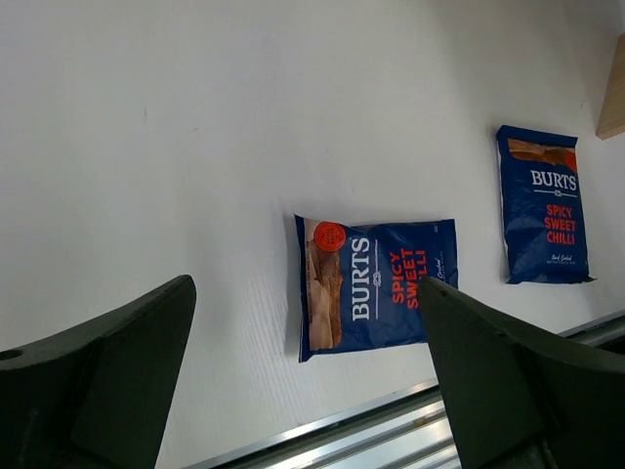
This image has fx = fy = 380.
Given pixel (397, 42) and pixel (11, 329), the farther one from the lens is pixel (397, 42).
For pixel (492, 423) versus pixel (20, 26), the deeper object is pixel (20, 26).
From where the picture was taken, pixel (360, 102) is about 43 cm away.
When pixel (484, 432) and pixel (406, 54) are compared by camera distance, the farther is pixel (406, 54).
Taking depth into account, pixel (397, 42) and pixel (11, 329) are 49 cm apart.
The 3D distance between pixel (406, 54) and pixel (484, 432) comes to 46 cm.
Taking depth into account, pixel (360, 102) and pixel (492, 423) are 39 cm apart.
